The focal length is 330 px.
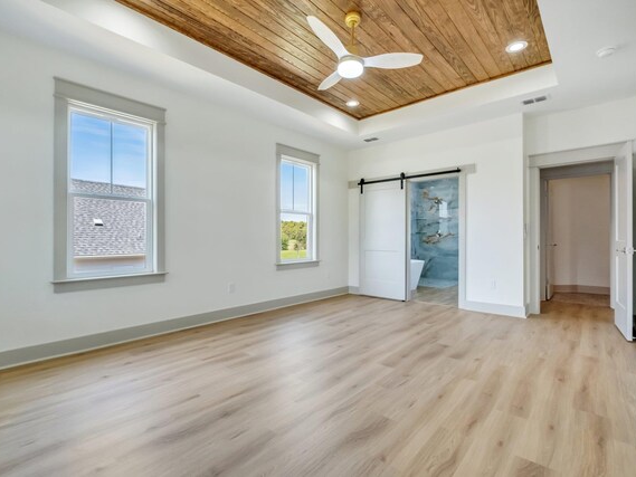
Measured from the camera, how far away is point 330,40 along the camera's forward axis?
2.60m

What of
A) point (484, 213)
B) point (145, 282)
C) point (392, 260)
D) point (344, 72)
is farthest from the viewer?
point (392, 260)

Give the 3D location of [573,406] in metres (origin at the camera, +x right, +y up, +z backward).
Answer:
(1.62, -1.07, -2.10)

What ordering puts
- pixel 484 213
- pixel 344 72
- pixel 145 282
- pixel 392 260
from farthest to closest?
pixel 392 260 → pixel 484 213 → pixel 145 282 → pixel 344 72

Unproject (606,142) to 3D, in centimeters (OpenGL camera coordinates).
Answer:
(358, 119, -412)

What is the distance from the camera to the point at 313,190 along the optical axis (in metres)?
5.59

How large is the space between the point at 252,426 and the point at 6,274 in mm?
2449

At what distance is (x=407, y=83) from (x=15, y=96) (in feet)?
13.2

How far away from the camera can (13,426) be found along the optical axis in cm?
182

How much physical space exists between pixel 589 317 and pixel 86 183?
6203mm

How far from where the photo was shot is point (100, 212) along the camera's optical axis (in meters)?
3.20

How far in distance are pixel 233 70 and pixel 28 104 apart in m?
1.87

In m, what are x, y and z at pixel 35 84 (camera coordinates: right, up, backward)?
(-2.45, 1.33, -2.76)

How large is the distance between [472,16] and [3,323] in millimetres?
4720

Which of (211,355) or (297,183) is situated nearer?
(211,355)

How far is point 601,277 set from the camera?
629 centimetres

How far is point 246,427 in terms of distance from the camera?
72.2 inches

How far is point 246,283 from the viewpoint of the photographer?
4.50m

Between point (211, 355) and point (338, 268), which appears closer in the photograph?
point (211, 355)

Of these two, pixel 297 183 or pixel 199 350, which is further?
pixel 297 183

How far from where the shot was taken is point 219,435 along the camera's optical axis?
5.78 feet

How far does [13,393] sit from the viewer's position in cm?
219

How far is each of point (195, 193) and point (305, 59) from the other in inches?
78.3
